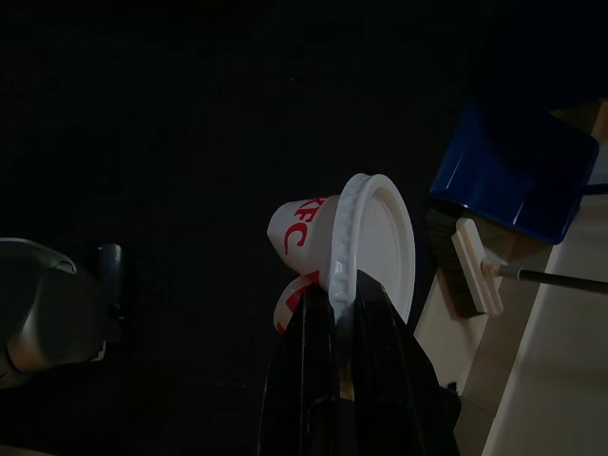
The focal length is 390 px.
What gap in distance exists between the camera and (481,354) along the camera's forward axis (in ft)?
2.21

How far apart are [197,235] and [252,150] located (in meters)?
0.17

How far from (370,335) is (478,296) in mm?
630

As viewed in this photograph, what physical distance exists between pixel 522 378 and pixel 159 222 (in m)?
0.62

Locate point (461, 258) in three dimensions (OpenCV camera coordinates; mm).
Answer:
(257, 58, 629)

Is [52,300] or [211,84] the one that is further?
[211,84]

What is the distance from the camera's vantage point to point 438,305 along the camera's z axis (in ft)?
2.22

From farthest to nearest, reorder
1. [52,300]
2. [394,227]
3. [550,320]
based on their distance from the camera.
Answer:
[550,320] → [52,300] → [394,227]

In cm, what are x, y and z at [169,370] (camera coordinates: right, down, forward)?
(-21.9, 23.9, 62.5)

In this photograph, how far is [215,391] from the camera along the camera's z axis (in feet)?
2.11

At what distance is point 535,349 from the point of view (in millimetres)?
595

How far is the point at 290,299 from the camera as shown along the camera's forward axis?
0.12m

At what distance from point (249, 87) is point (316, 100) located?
0.12m

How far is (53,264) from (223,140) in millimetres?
331

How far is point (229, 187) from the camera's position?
2.118 feet

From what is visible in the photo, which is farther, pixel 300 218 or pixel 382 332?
pixel 300 218

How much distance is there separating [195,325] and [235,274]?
0.348ft

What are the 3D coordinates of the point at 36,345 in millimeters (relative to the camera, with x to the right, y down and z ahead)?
(-207, 94, 297)

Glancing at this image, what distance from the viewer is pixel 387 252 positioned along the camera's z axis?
13.8cm

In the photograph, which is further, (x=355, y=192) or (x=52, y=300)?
(x=52, y=300)

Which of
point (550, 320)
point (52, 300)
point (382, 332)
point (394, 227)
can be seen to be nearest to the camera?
point (382, 332)

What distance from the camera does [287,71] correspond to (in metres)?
0.66

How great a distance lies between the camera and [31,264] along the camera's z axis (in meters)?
0.33
